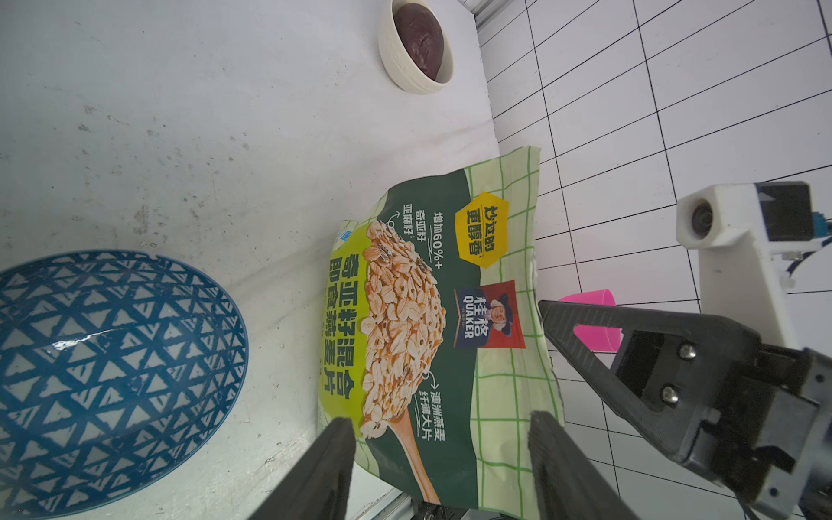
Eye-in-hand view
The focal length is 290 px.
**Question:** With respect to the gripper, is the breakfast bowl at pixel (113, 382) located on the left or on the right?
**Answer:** left

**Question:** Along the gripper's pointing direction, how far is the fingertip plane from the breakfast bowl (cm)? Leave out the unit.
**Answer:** 6.4

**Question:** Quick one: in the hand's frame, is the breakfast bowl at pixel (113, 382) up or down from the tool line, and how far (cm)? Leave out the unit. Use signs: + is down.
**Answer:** 5.2

